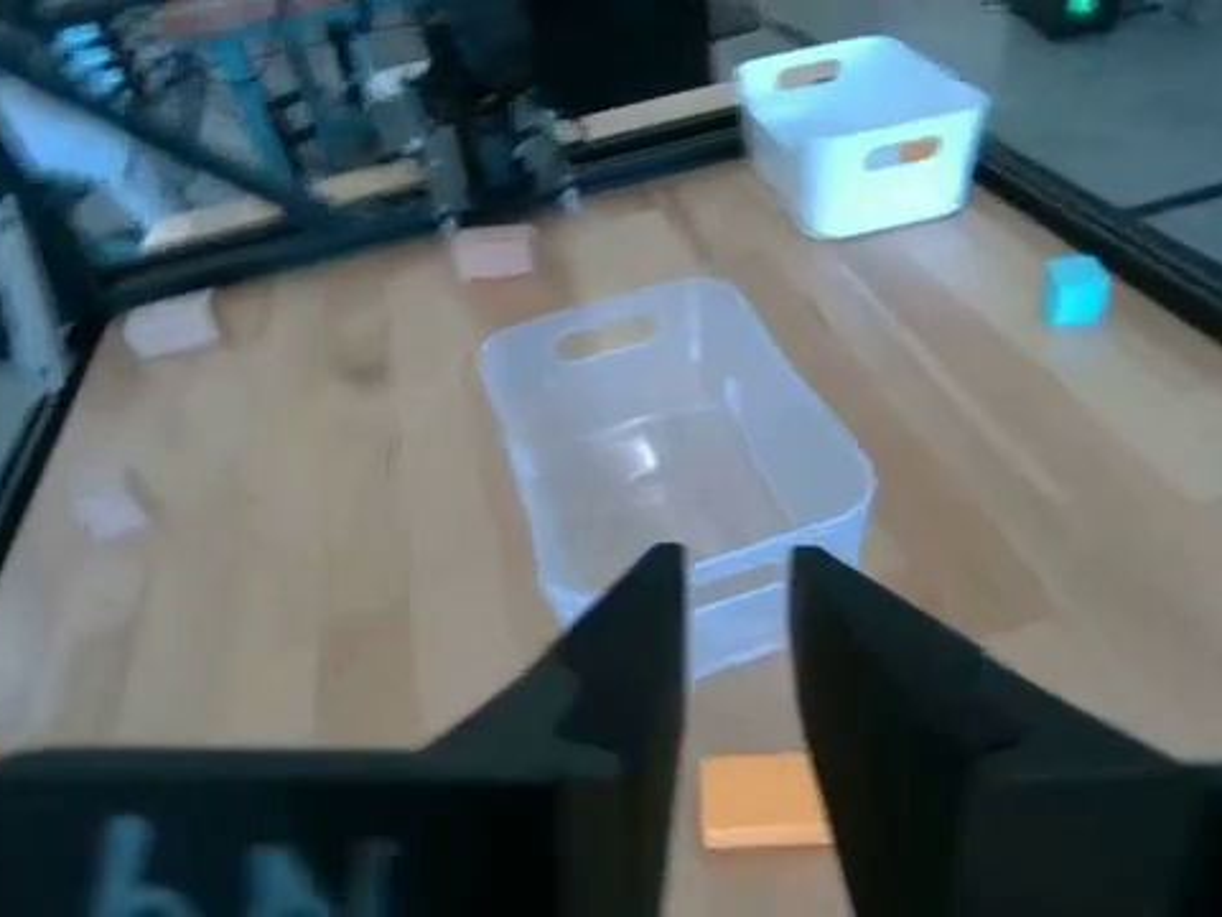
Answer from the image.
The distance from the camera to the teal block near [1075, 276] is 19.7in.
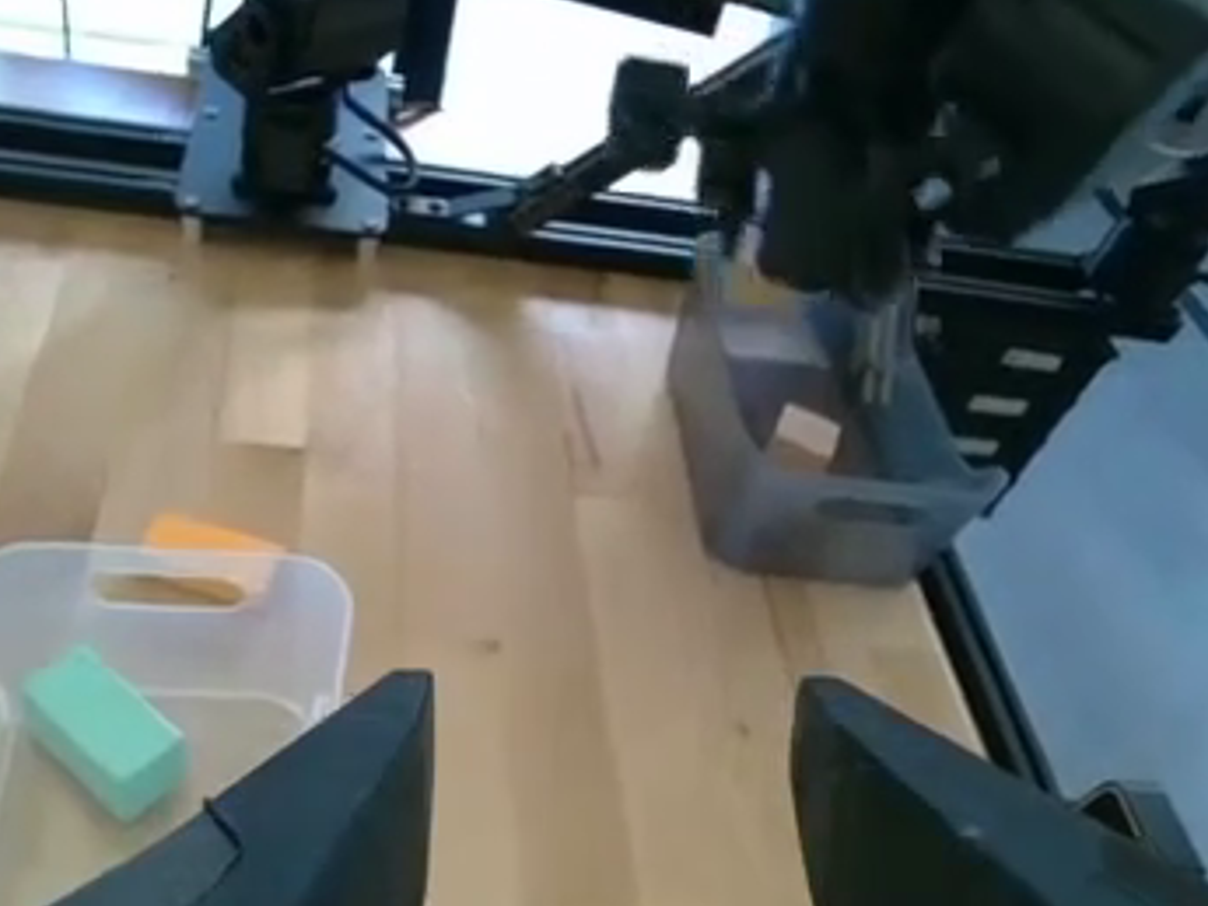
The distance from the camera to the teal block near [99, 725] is 16.8in.
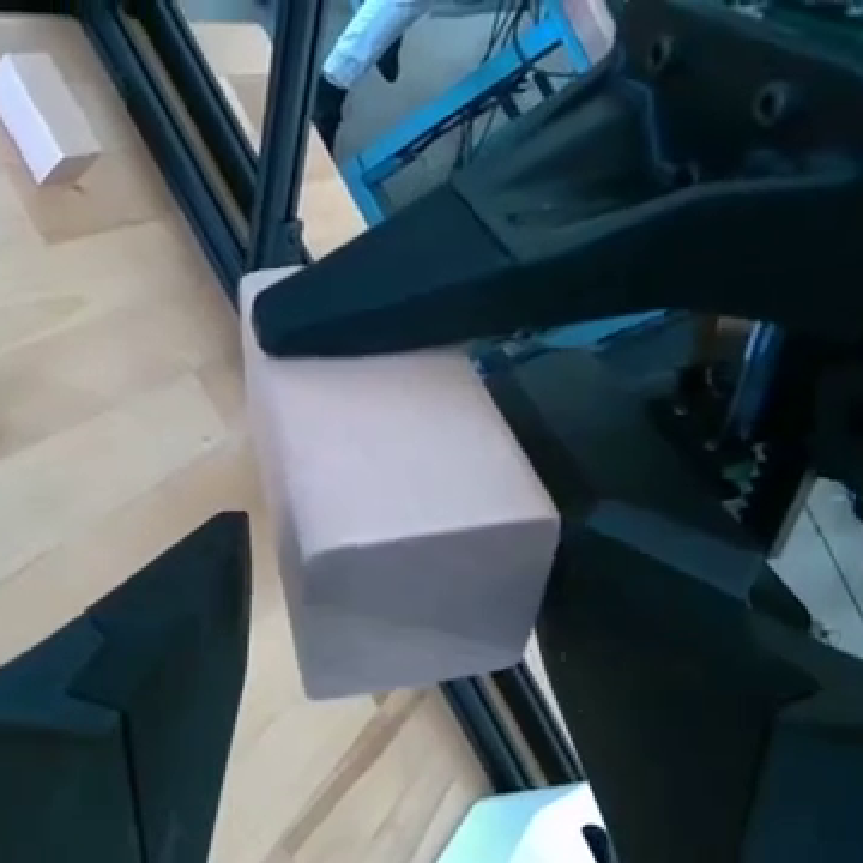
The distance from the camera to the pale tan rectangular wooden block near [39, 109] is 16.2in.
